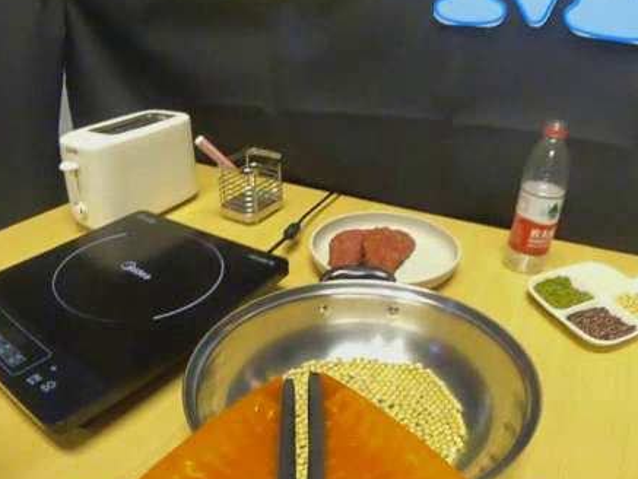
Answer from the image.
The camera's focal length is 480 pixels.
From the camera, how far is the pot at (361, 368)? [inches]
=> 17 inches
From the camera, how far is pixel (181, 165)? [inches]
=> 30 inches
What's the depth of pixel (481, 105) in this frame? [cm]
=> 68 centimetres
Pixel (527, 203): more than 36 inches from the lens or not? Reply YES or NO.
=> NO
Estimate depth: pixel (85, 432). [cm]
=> 33 centimetres
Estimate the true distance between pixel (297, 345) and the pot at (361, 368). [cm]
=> 6 centimetres
